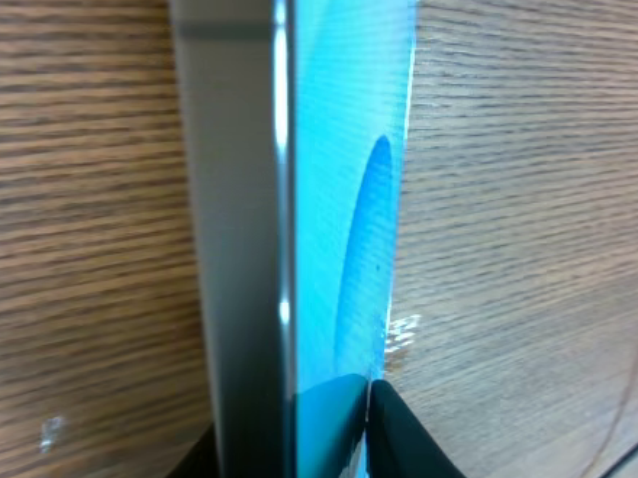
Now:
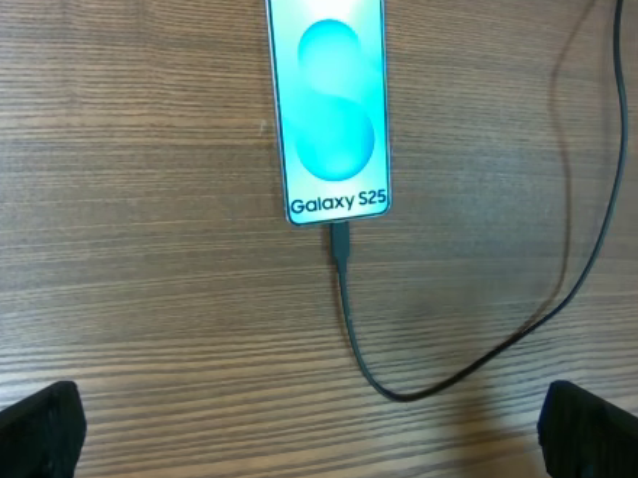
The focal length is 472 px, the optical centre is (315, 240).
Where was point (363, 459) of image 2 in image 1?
out of view
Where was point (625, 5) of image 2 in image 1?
out of view
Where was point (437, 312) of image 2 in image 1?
out of view
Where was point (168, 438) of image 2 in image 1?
out of view
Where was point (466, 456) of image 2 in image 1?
out of view
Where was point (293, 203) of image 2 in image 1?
out of view
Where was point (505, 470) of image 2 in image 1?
out of view
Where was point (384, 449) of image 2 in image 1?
out of view
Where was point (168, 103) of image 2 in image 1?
out of view
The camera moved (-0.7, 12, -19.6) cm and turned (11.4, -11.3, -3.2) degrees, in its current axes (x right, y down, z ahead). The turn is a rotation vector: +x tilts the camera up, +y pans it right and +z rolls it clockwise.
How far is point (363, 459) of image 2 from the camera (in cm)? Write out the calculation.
Match in image 1: out of view, so can't triangulate
Depth by eye ≈ 36.3 cm
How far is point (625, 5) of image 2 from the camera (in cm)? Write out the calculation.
Match in image 1: out of view, so can't triangulate
Depth by eye ≈ 34.0 cm
